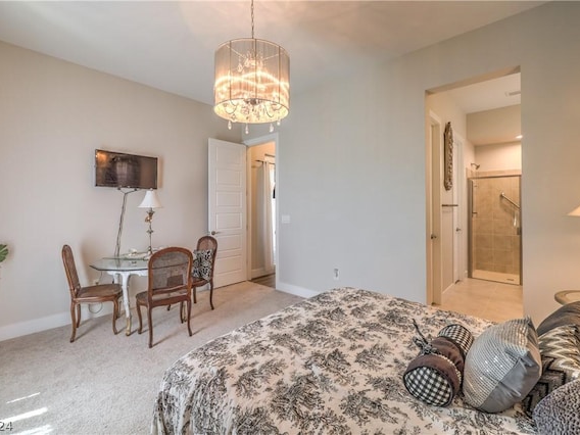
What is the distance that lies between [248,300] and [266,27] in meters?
3.16

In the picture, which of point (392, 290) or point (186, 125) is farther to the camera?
point (186, 125)

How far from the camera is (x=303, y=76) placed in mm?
3484

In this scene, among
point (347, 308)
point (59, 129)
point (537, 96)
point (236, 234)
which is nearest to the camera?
point (347, 308)

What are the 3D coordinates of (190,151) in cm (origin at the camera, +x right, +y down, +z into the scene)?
(-151, -99, 410)

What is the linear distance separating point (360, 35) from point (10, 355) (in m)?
4.29

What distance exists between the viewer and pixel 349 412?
935 millimetres

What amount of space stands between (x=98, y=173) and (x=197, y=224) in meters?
1.50

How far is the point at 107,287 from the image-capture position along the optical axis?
281 centimetres

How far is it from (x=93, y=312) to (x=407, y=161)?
3.96 metres

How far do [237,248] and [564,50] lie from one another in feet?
13.9

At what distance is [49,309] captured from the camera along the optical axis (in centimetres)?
287

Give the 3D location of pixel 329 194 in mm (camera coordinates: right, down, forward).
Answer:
(510, -306, 3697)

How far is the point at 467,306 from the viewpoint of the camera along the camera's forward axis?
12.0 feet

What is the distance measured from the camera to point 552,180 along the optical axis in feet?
7.57

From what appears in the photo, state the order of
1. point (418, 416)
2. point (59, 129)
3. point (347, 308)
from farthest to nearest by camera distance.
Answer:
point (59, 129) → point (347, 308) → point (418, 416)

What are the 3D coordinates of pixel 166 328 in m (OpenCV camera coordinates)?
(-1.32, 1.18, 2.89)

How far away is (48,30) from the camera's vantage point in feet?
7.93

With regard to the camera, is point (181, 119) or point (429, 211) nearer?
point (429, 211)

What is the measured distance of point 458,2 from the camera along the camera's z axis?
225 cm

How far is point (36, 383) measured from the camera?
6.34 ft

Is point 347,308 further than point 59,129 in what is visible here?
No

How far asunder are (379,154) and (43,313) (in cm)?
408
